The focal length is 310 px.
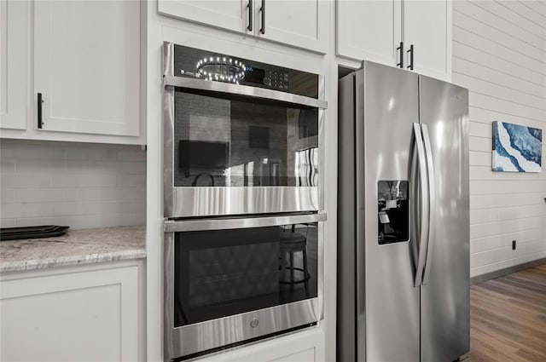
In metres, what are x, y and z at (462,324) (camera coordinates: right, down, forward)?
(1.21, 0.92, 1.99)

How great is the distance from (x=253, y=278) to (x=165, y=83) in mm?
919

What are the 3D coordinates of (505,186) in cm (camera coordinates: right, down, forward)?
(281, 6, 376)

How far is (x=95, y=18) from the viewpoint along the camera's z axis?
1.47 meters

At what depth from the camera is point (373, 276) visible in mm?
1601

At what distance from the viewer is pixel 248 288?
142cm

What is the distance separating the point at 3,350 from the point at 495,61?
4829mm

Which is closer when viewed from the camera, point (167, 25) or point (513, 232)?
point (167, 25)

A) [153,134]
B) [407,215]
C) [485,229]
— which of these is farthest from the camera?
[485,229]

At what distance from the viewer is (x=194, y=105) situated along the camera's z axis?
50.3 inches

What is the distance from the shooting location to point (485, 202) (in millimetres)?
3533

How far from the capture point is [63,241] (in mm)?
1456

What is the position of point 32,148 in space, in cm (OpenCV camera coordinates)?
(-130, -18, 169)

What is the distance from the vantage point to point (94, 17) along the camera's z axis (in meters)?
1.46

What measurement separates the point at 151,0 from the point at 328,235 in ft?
4.40

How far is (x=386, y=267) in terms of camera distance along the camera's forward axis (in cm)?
164

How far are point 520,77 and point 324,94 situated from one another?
384cm

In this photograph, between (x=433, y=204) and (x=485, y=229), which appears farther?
(x=485, y=229)

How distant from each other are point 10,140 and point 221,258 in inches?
50.5

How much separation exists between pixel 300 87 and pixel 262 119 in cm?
28

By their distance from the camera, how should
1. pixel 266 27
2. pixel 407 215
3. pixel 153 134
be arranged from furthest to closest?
pixel 407 215 → pixel 266 27 → pixel 153 134

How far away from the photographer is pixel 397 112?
1.68 metres

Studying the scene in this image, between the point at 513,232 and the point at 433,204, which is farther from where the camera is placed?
the point at 513,232
